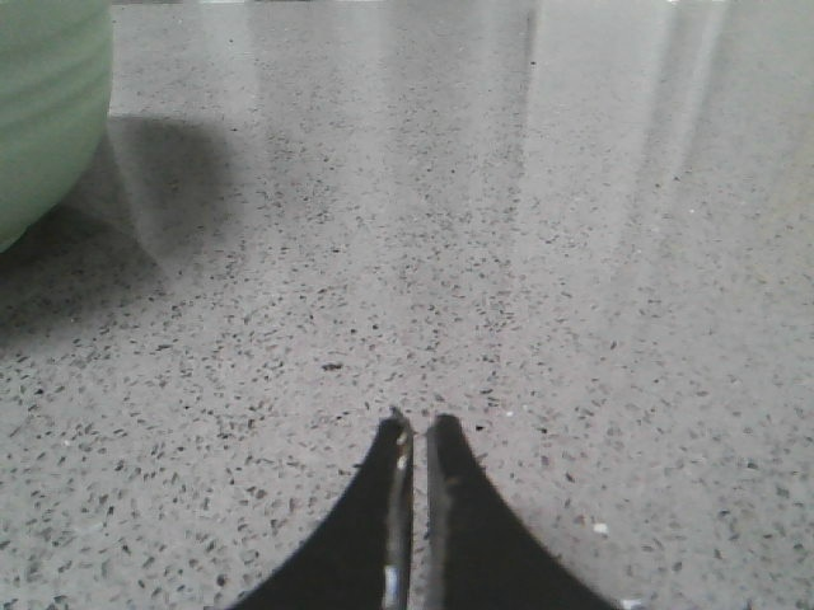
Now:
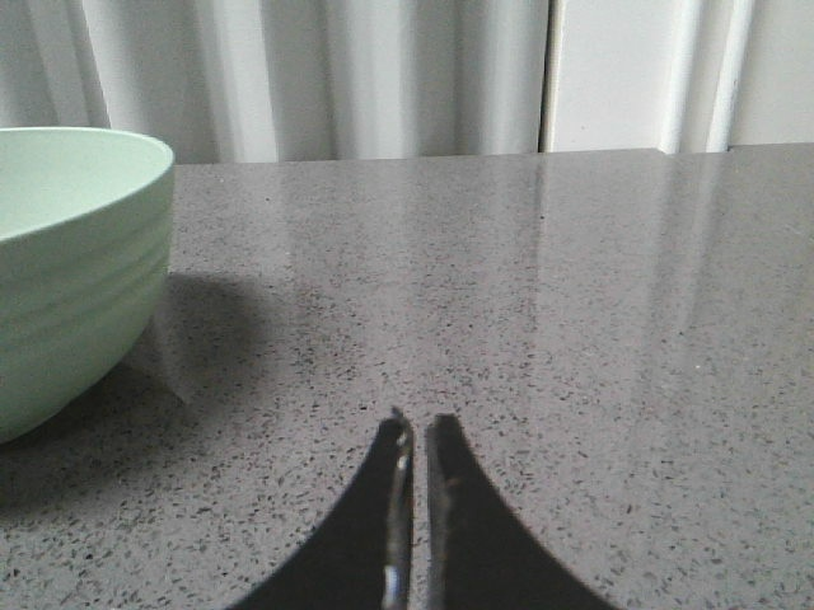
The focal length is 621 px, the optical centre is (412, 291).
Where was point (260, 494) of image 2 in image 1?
[224, 332]
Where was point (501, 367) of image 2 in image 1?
[484, 212]
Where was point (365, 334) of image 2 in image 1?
[338, 179]
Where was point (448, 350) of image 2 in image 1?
[427, 195]
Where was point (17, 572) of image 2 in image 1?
out of view
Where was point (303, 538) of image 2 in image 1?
[271, 373]
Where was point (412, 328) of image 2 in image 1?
[389, 173]
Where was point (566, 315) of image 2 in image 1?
[555, 161]
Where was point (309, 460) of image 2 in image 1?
[277, 300]
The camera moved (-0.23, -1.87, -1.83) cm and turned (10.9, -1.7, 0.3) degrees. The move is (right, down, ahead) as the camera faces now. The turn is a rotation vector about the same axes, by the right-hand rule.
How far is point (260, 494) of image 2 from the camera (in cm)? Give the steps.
Same point in image 1: (224, 332)
Lens distortion: small
Corrected for the turn = (224, 332) rotated by (-10.9, 1.7, -0.3) degrees = (239, 454)
Disparity in y = 454 - 494 = -40 px
Pixels from centre = 454 - 291 = 163 px
Depth = (focal length × move down - pixels from centre × move ahead) / disparity = (621 × (-1.87) - 163 × (-1.83)) / (-40) = (-1161.27 - (-298.29)) / (-40) = -862.98 / (-40) = 21.6 cm
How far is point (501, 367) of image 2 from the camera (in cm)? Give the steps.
Same point in image 1: (484, 212)
Lens distortion: small
Corrected for the turn = (484, 212) rotated by (-10.9, 1.7, -0.3) degrees = (502, 330)
Disparity in y = 330 - 367 = -37 px
Pixels from centre = 330 - 291 = 39 px
Depth = (focal length × move down - pixels from centre × move ahead) / disparity = (621 × (-1.87) - 39 × (-1.83)) / (-37) = (-1161.27 - (-71.37)) / (-37) = -1089.9 / (-37) = 29.5 cm
